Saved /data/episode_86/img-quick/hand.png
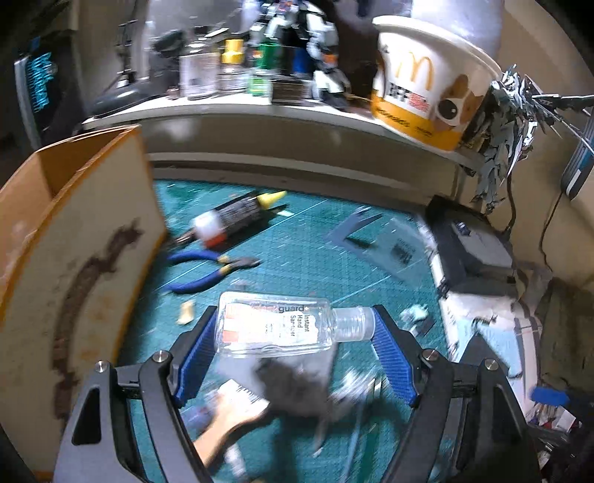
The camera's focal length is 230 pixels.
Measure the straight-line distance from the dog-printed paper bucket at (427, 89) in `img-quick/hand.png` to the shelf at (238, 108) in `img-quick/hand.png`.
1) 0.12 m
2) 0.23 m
2

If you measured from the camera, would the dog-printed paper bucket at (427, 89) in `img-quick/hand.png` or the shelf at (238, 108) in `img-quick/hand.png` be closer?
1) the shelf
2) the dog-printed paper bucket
2

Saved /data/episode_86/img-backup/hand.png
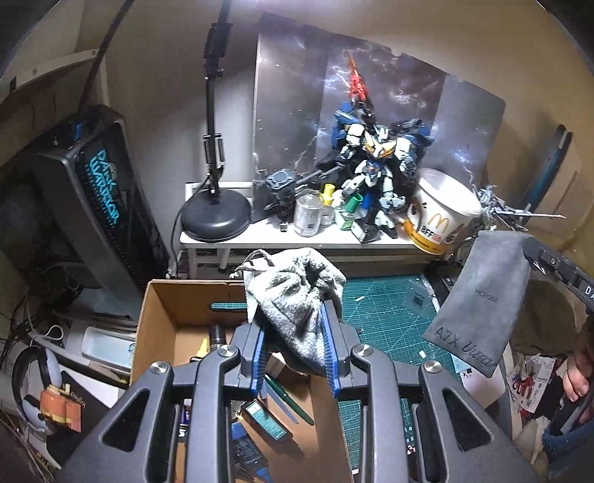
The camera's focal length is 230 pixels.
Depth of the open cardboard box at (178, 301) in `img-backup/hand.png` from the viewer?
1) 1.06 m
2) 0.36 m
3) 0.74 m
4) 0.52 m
2

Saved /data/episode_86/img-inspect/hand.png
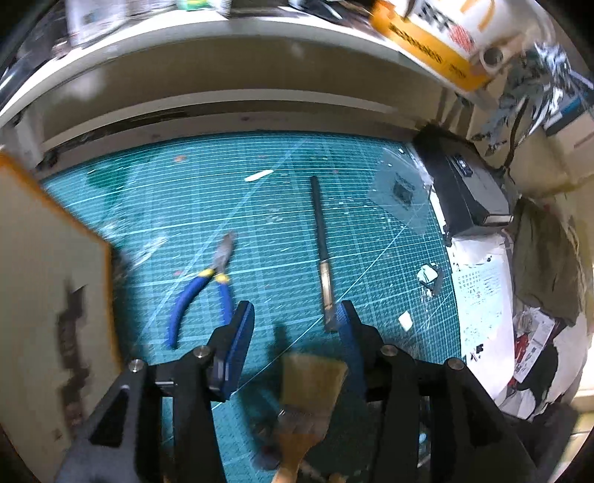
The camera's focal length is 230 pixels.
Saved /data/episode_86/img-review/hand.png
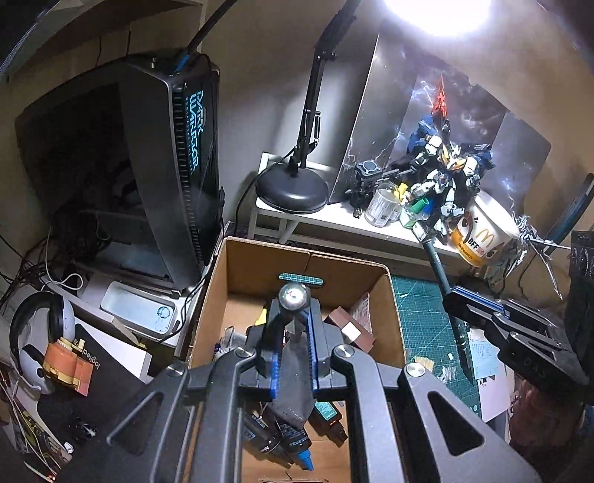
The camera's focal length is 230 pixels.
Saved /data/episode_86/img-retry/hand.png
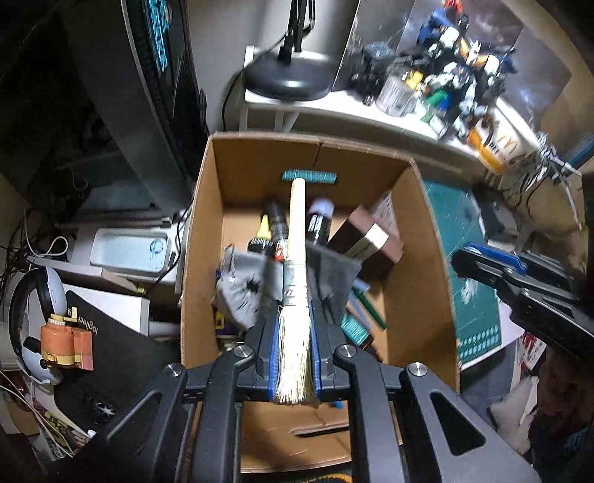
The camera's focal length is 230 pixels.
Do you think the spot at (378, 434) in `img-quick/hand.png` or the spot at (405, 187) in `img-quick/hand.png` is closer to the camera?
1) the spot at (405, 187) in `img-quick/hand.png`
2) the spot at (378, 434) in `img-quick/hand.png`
2

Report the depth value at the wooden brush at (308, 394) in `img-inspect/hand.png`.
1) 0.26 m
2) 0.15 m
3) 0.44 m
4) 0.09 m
2

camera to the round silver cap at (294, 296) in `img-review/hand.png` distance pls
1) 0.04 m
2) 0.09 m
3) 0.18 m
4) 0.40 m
2

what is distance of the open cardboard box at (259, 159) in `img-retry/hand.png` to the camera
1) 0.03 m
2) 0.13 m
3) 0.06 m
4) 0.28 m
4

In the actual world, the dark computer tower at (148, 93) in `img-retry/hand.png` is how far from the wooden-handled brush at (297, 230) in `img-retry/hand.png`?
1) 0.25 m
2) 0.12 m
1

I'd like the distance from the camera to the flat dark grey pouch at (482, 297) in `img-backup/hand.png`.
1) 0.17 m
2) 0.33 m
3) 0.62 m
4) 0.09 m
1

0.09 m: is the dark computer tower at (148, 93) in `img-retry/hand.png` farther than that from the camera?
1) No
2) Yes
2

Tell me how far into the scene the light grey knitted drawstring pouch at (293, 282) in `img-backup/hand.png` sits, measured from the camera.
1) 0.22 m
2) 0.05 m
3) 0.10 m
3

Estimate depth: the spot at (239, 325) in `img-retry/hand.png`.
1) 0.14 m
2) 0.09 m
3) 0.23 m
3

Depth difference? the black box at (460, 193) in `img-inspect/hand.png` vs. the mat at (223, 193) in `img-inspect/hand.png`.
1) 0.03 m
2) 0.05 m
1

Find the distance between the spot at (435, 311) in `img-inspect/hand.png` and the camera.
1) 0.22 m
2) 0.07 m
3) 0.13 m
1

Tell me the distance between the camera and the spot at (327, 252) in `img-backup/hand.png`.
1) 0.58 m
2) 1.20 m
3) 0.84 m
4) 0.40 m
1

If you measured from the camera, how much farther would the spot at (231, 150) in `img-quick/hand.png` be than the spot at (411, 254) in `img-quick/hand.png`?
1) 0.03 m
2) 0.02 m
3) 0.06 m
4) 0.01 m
3

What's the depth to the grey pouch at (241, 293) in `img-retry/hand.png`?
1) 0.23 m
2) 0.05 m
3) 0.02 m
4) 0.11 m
1

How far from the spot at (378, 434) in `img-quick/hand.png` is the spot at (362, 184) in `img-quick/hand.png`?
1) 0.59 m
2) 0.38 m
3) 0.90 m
2

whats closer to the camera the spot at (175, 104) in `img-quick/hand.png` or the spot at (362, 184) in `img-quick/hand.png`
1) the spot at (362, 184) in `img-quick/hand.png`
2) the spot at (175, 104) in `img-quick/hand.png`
2

